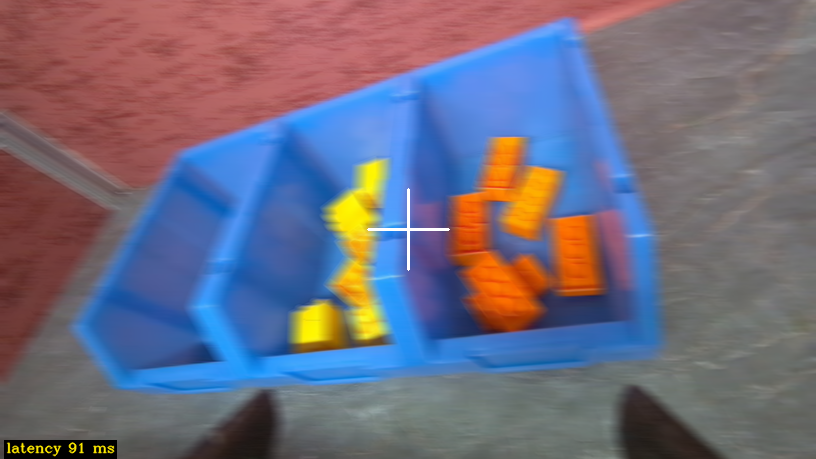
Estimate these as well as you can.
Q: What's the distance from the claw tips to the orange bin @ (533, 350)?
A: About 142 millimeters straight-line.
